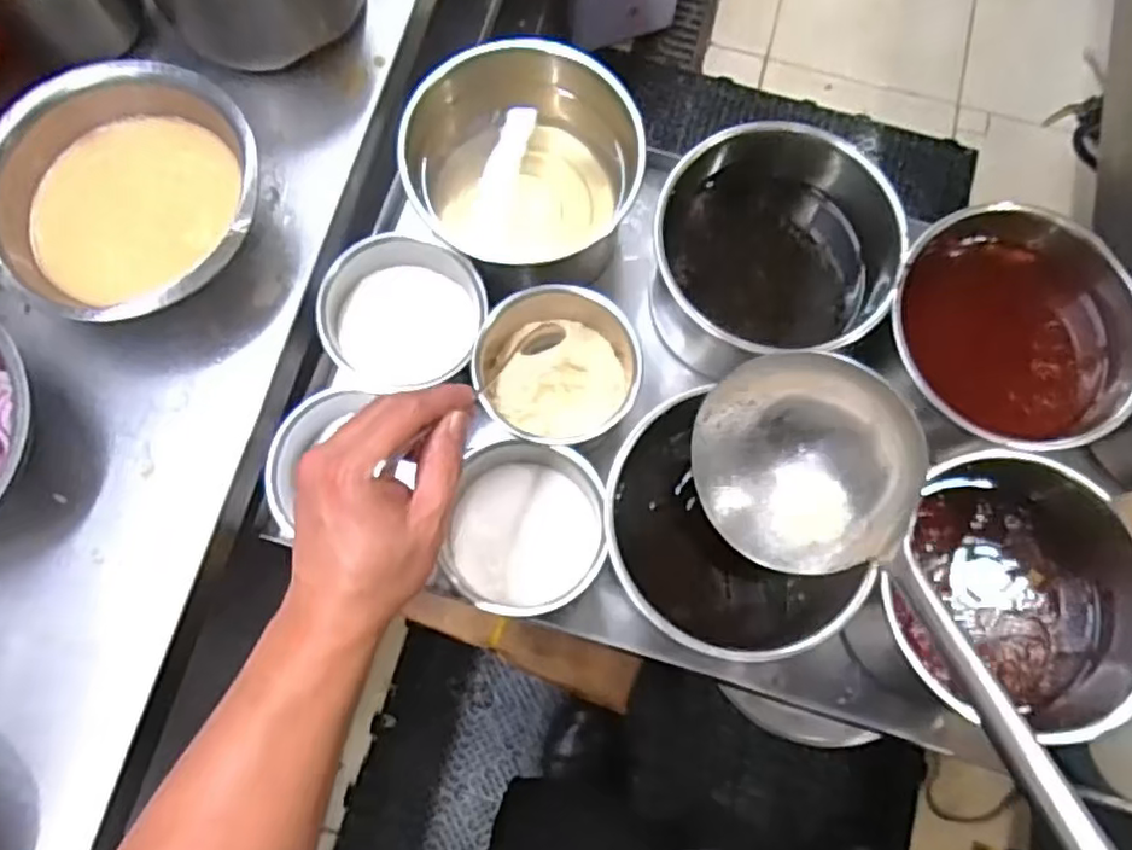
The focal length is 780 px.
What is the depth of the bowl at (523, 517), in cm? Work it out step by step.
Endpoints: (520, 440), (520, 618)
Physical span ≈ 12.3 cm
Span in the image = 618 − 440 = 178 px
Distance from the camera = focal length × physical span ÷ span in the image = 780 × 12.3 ÷ 178 = 53.9 cm
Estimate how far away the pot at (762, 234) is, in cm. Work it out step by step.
Endpoints: (652, 247), (908, 247)
Physical span ≈ 19.8 cm
Span in the image = 908 − 652 = 256 px
Distance from the camera = focal length × physical span ÷ span in the image = 780 × 19.8 ÷ 256 = 60.3 cm
